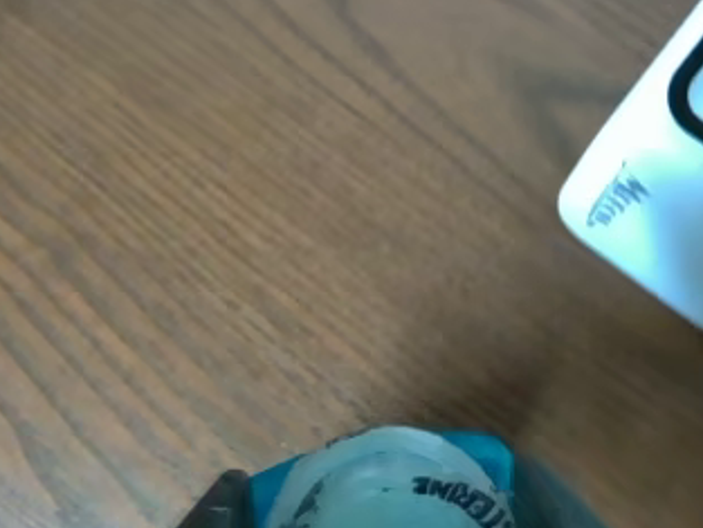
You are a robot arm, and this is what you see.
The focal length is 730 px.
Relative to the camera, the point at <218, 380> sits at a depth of 269 millimeters.
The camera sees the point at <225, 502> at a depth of 83 millimeters.
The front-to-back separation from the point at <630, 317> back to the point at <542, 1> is 52 millimeters.
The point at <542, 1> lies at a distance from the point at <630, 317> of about 152 millimeters.
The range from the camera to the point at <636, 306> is 282 millimeters.
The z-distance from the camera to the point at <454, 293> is 282 millimeters.
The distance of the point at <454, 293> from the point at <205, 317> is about 96 millimeters.
